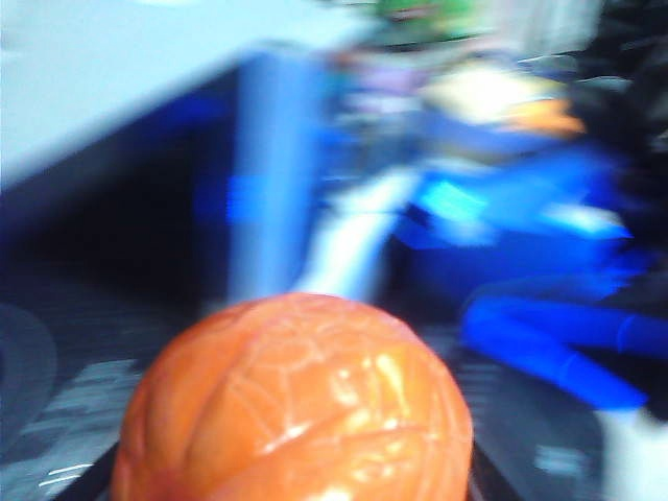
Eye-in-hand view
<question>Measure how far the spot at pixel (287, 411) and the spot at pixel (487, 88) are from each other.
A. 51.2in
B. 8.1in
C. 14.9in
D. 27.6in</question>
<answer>D</answer>
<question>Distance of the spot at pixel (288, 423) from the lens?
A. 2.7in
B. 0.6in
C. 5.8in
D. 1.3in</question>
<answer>A</answer>
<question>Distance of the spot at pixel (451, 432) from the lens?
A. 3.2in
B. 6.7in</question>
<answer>A</answer>
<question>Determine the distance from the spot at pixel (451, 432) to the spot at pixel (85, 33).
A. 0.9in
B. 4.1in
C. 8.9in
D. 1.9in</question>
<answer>C</answer>
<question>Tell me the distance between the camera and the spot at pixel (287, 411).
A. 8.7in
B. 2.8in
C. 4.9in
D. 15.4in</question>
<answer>B</answer>
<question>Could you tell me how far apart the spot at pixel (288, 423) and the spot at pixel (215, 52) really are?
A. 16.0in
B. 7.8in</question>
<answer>B</answer>
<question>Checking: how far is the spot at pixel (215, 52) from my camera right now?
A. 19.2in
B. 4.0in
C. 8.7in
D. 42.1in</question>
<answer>C</answer>
